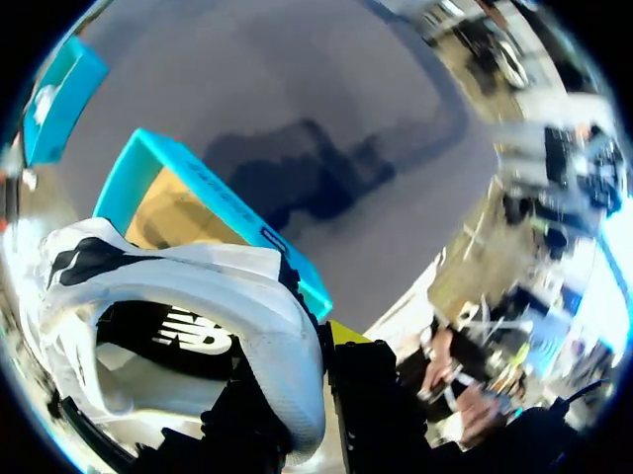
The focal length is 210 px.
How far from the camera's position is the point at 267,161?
1.128ft

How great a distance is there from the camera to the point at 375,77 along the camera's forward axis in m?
0.328

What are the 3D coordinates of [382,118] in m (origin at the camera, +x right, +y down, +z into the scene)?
(0.137, -0.252, 0.356)

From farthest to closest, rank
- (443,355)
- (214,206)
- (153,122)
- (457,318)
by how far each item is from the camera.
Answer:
(457,318)
(443,355)
(153,122)
(214,206)

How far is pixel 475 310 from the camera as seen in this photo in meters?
1.664

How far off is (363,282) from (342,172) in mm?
239

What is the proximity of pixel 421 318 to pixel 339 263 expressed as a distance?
60.8cm

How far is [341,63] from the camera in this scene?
309mm

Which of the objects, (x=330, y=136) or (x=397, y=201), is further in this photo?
(x=397, y=201)

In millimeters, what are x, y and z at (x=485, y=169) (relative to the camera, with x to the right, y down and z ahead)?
(503, -215, 438)

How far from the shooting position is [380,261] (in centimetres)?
44.1

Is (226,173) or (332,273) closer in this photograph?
(226,173)

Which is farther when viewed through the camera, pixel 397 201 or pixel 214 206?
pixel 397 201

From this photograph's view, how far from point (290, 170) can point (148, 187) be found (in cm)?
28.4

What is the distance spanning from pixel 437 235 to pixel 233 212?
45.7 centimetres

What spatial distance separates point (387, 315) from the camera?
1.750 feet

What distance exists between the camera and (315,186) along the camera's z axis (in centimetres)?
37.2

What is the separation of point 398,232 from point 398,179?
115 millimetres

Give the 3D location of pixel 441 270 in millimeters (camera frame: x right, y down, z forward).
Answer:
(1039, 233, 1485)

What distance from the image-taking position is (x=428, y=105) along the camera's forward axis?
0.362m

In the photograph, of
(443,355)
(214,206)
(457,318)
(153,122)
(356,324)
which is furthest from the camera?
(457,318)

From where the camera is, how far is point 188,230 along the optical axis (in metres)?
0.342

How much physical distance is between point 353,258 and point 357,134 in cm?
24.9
